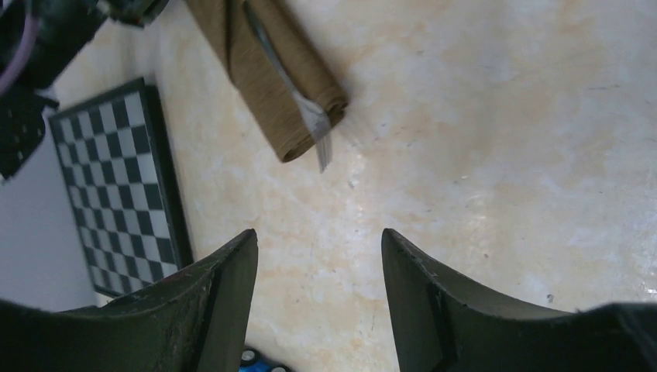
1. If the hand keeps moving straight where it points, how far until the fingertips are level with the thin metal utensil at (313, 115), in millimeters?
130 millimeters.
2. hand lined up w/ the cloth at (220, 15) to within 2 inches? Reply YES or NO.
NO.
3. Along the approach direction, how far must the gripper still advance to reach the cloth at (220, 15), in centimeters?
21.6 centimeters.
